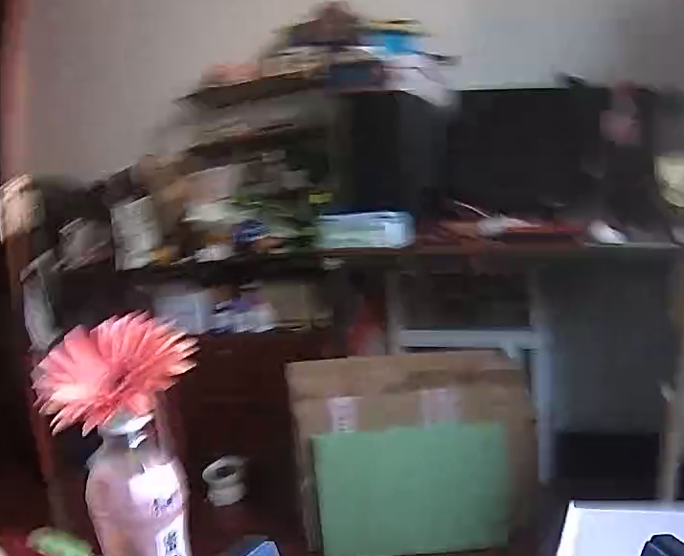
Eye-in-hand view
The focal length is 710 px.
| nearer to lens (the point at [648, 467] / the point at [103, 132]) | The point at [648, 467]. |
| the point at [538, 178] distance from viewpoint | 2.01 metres. |
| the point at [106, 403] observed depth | 0.40 metres. |
